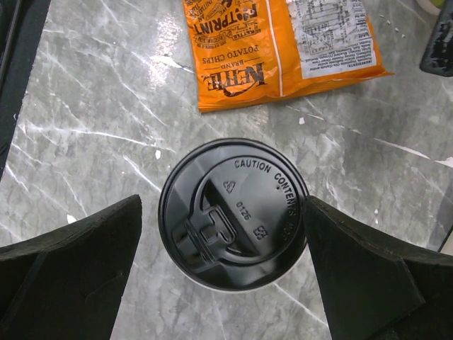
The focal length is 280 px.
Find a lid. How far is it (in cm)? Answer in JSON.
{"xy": [233, 197], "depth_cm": 15.0}
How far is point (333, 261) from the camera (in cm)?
10.6
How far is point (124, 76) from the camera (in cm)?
25.9
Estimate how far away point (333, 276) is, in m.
0.105
